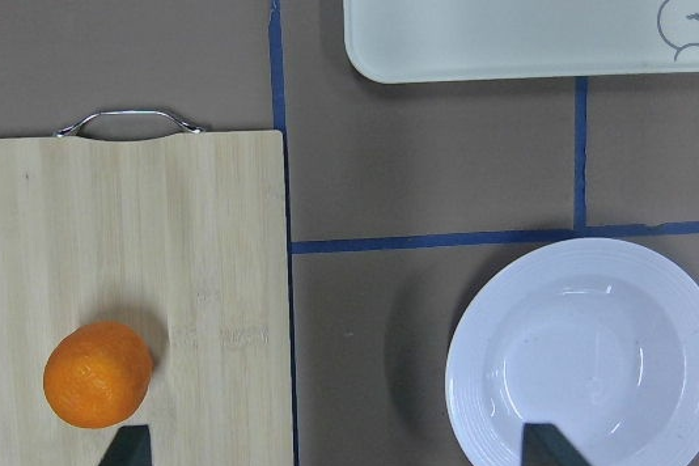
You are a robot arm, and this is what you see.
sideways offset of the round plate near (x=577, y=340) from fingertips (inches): right by 9.1
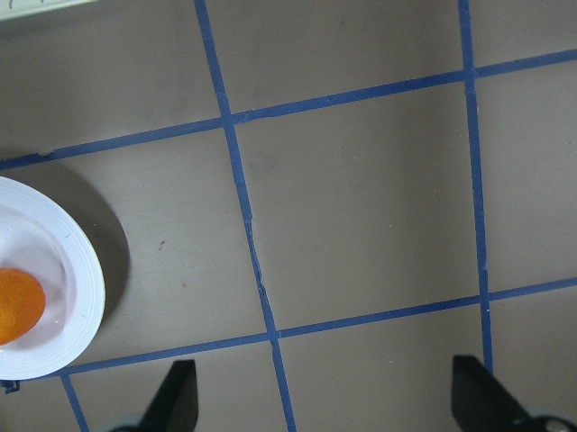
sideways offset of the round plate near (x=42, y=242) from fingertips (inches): left by 10.5
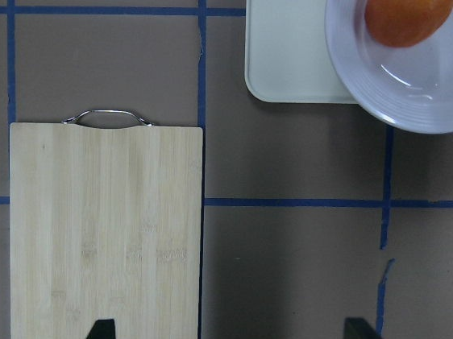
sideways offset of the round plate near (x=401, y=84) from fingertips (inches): right by 9.7
